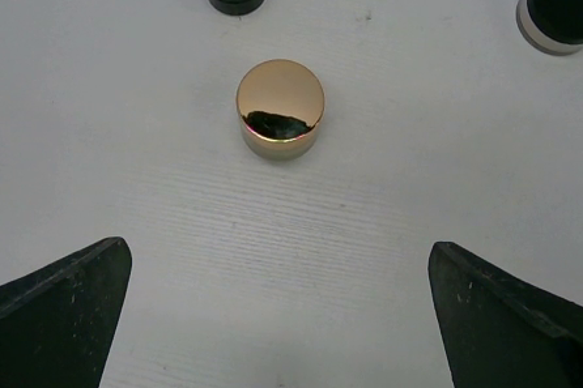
Fingertips to the black-lidded jar at (566, 5), what's the distance?
Approximately 322 mm
